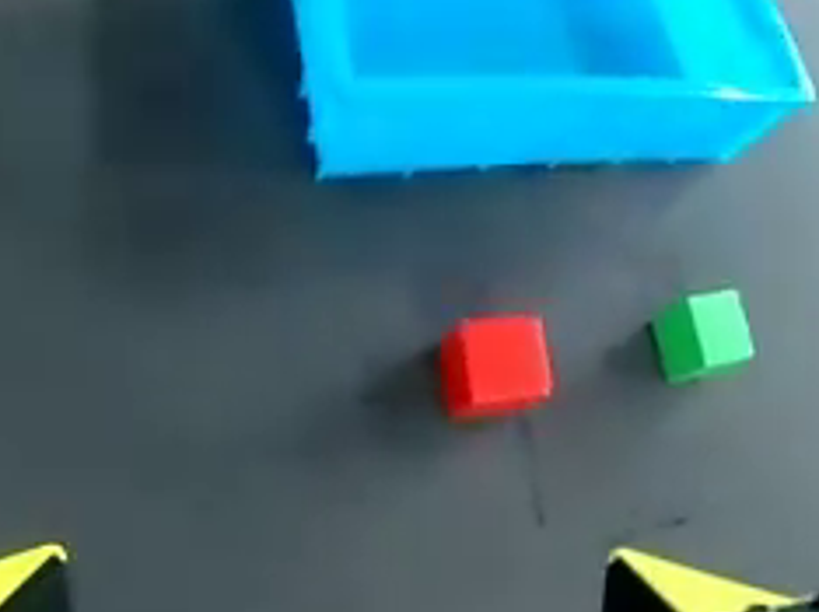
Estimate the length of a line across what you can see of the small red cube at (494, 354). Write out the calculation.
Real span: about 3.3 cm
Endpoints: (492, 321), (500, 415)
Span in pixels = sqrt((500 - 492)^2 + (415 - 321)^2) = 94 px
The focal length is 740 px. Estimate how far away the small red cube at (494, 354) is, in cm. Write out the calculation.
Depth = focal length * real span / span in pixels = 740 * 3.3 / 94 = 26.0 cm
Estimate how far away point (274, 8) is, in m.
0.329
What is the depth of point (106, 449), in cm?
25.2
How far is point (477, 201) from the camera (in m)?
0.307
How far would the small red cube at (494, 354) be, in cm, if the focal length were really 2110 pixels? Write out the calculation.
Depth = focal length * real span / span in pixels = 2110 * 3.3 / 94 = 74.1 cm
